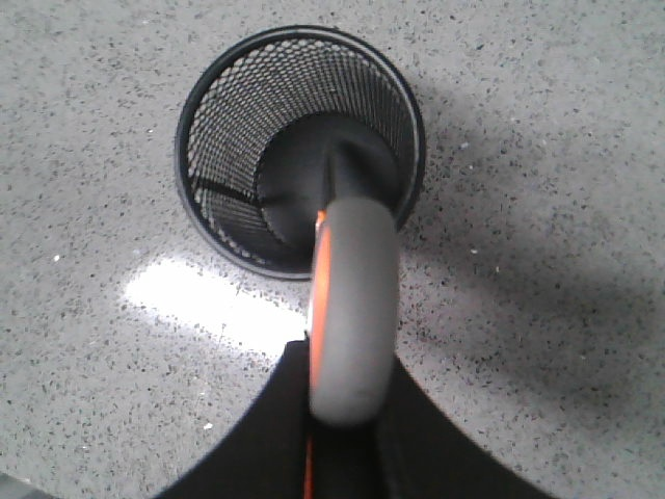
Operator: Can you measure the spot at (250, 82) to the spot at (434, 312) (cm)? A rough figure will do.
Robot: Approx. 14 cm
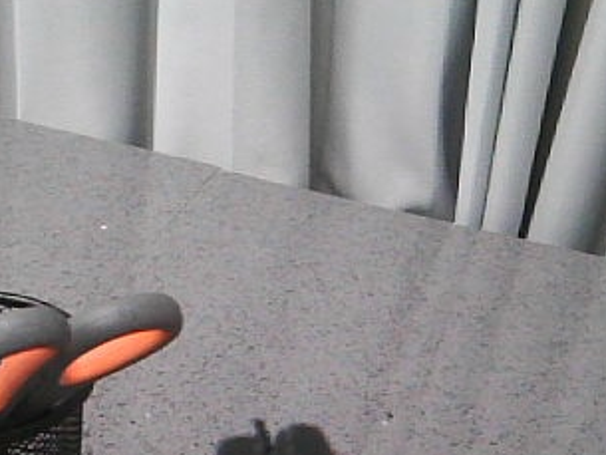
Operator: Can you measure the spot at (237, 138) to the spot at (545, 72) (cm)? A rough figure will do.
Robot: Approx. 23 cm
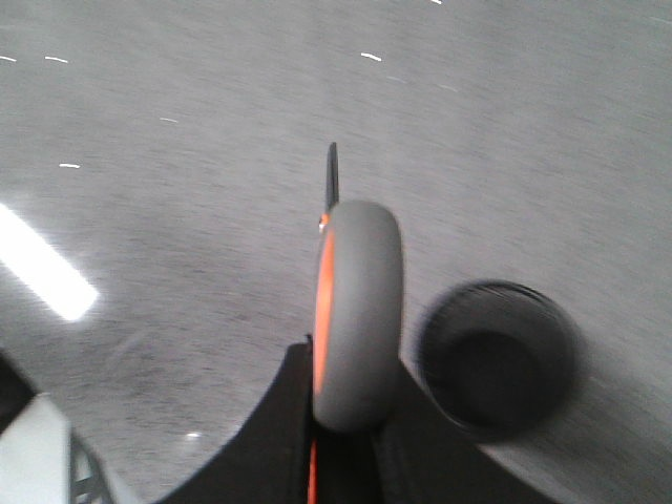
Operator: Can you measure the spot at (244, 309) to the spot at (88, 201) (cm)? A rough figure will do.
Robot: Approx. 22 cm
